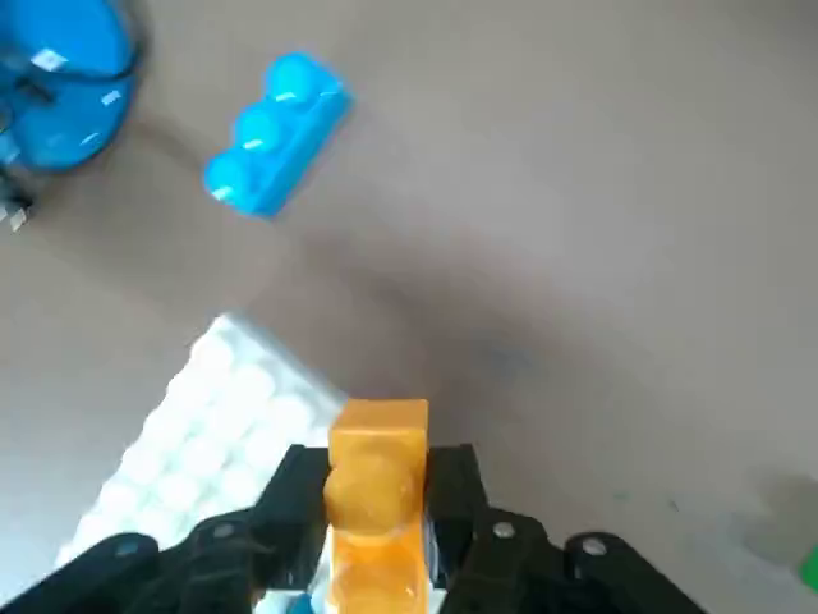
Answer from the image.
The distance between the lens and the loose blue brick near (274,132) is 28 cm.
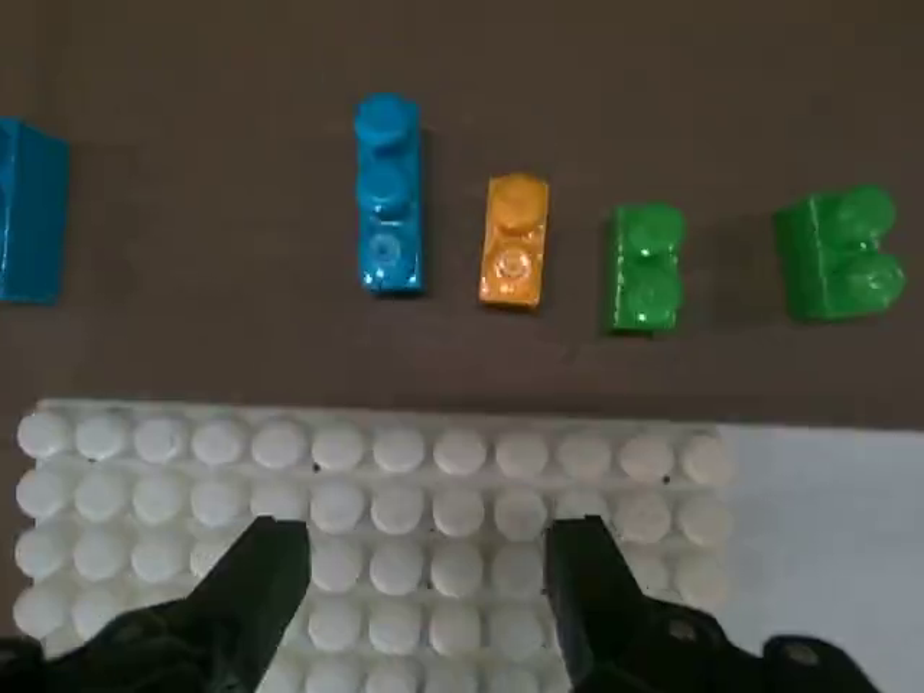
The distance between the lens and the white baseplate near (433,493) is 29 cm.
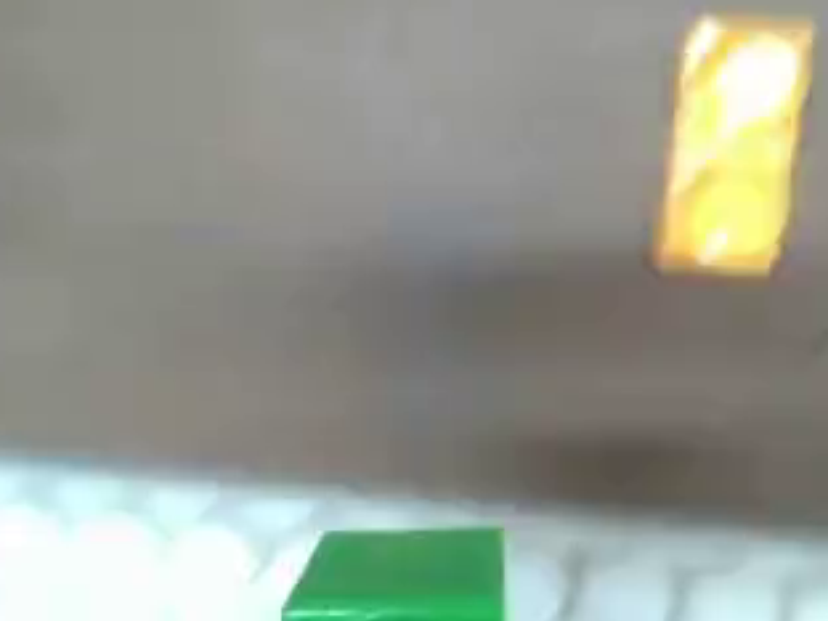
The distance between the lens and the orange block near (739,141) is 26 cm.
